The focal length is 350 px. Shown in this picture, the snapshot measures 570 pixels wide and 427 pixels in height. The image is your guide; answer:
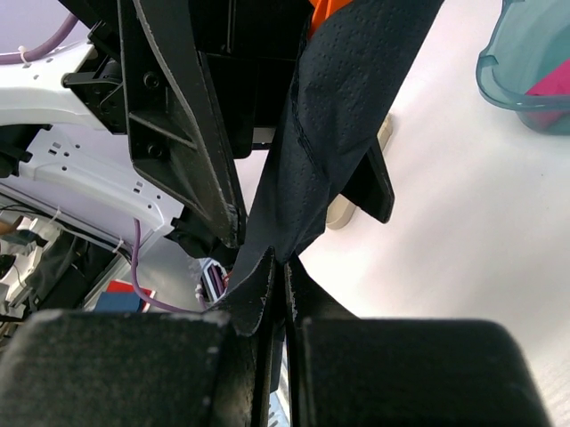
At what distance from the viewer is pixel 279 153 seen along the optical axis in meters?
0.125

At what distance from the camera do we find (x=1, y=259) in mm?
1206

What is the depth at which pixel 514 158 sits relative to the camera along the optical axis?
1.275 feet

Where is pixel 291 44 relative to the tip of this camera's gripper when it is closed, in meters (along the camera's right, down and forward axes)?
(0.005, -0.098, 0.015)

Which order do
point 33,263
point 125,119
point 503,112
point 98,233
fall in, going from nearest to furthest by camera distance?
point 125,119 → point 503,112 → point 98,233 → point 33,263

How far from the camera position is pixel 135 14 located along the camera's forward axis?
0.130 meters

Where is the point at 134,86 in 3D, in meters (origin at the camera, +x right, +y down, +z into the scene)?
(-0.062, -0.052, 0.142)

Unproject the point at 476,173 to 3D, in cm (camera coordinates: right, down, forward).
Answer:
(22.4, -4.7, 40.9)

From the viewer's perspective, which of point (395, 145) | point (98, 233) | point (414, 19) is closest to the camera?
point (414, 19)

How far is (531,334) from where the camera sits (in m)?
0.304

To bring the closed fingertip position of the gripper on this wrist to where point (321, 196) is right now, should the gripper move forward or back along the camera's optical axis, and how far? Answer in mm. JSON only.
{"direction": "back", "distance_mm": 30}

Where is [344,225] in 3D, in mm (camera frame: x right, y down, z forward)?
(82, 18, 495)

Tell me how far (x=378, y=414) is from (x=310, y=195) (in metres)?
0.093

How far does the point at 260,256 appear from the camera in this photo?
14.7 cm

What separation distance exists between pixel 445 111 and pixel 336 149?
0.434 meters

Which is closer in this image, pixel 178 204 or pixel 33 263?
pixel 178 204

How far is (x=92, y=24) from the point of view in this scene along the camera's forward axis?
0.225m

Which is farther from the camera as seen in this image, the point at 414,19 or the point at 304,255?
the point at 304,255

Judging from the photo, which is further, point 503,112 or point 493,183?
point 503,112

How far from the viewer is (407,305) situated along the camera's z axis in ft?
1.262

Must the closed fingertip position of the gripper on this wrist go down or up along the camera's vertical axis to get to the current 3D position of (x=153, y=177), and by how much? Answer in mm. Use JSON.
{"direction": "up", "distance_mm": 33}

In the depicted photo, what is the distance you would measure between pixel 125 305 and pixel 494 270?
68.2cm

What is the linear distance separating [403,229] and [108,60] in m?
0.357

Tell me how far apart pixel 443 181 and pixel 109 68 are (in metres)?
0.376

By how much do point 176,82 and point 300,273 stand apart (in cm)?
7.5

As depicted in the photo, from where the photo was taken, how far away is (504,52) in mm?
396

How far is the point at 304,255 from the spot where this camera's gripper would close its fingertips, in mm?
371
